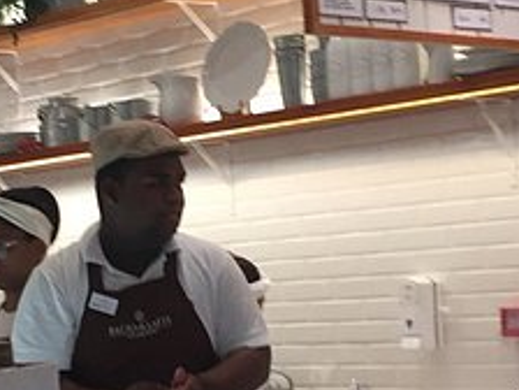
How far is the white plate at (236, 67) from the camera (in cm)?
595.7
